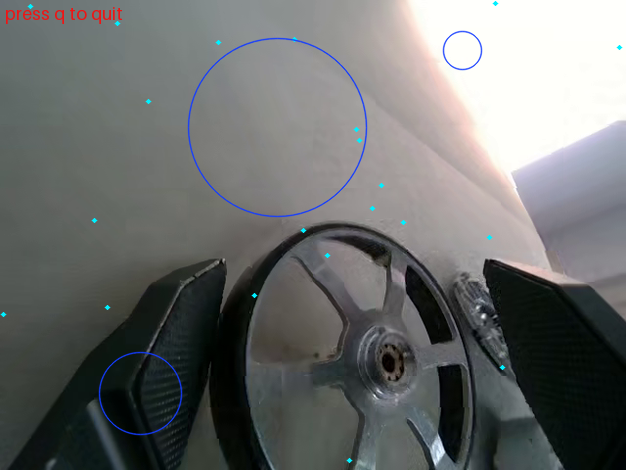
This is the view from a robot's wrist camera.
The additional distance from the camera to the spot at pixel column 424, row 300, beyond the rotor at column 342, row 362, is 0.034 m.
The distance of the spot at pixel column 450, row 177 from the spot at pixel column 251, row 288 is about 0.286 m.
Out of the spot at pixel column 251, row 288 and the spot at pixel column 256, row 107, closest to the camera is the spot at pixel column 251, row 288.
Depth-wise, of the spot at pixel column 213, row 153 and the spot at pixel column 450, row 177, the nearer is the spot at pixel column 213, row 153.
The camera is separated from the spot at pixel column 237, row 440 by 0.078 m.
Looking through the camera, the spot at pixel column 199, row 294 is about 0.079 m away.
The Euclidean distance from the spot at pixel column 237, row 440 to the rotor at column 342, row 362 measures 0.030 m.
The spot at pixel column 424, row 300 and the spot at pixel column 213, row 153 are 0.085 m apart.
